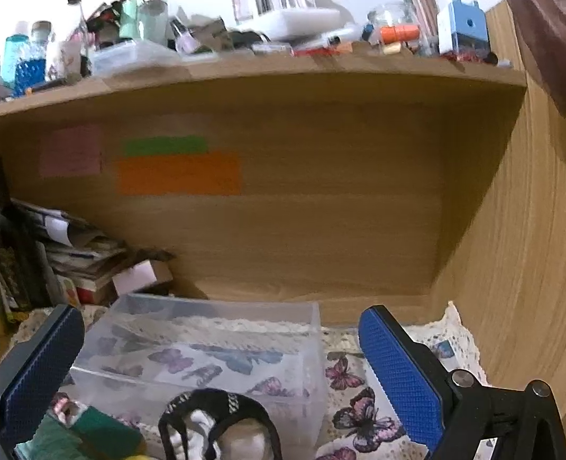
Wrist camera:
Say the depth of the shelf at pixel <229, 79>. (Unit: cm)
25.2 centimeters
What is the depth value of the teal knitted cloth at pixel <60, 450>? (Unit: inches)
6.3 inches
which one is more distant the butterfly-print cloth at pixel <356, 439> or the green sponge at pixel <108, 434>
the butterfly-print cloth
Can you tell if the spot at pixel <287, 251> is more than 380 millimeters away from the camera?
yes
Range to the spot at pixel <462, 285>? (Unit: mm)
389 millimeters
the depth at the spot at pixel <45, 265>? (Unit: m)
0.379 meters
